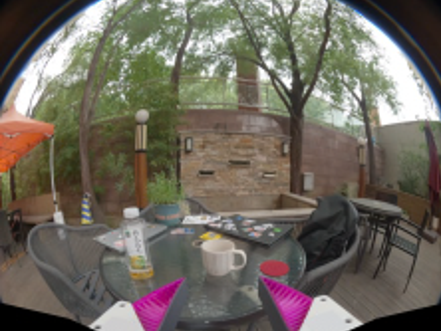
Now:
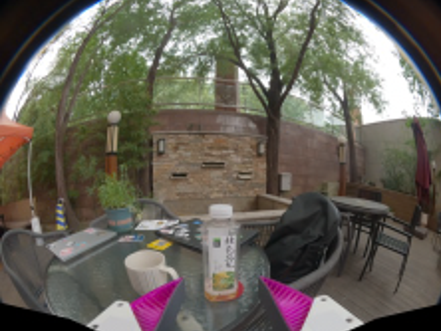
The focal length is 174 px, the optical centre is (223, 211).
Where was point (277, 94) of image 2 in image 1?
[299, 94]
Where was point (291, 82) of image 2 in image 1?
[312, 83]
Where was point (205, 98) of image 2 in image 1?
[228, 97]
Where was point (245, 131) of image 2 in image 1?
[269, 131]
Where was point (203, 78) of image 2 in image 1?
[225, 78]
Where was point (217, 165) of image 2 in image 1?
[243, 164]
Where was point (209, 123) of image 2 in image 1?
[234, 123]
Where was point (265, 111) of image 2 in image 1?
[288, 112]
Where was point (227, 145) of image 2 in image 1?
[253, 145]
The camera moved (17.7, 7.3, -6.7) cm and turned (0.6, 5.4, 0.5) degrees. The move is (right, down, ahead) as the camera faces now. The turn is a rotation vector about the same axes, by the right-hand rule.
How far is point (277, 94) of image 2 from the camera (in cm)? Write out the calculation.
Same point in image 1: (299, 94)
Lens distortion: too large to triangulate
Depth ≈ 341.8 cm
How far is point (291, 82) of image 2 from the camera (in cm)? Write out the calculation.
Same point in image 1: (312, 83)
Lens distortion: too large to triangulate
Depth ≈ 310.8 cm
